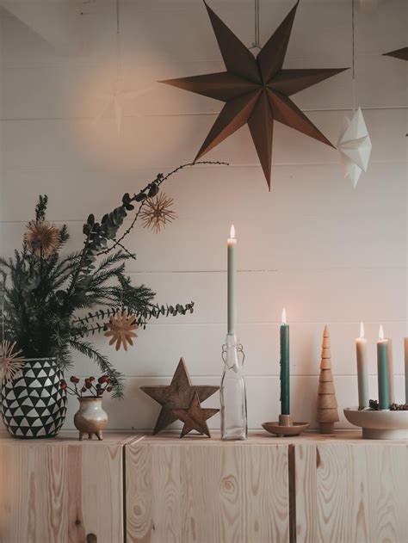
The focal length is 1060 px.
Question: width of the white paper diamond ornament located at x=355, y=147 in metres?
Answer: 0.08 m

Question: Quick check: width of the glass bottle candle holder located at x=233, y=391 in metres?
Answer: 0.06 m

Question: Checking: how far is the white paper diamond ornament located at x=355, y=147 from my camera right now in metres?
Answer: 2.67 m

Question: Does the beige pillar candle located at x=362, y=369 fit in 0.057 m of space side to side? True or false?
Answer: true

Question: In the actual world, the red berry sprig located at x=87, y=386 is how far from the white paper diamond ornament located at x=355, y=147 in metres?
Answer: 0.89 m

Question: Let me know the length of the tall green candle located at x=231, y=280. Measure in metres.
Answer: 0.27 m

